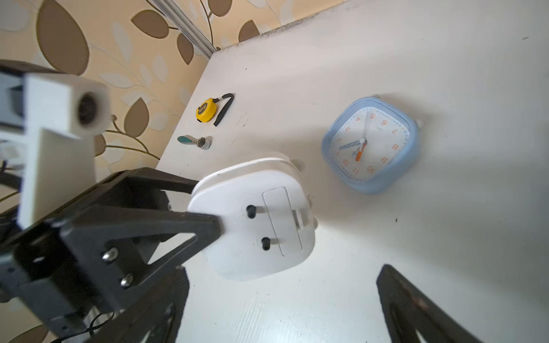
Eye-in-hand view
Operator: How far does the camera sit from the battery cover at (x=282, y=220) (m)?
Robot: About 0.139 metres.
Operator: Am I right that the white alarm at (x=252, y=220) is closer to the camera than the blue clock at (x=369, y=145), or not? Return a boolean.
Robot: True
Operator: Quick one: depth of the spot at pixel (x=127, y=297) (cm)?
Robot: About 13.1 centimetres.
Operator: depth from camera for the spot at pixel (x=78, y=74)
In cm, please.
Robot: About 47.8 centimetres.
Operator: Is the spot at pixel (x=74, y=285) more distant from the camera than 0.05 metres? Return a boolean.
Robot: True
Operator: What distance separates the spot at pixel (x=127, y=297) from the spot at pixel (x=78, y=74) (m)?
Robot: About 0.607 metres.
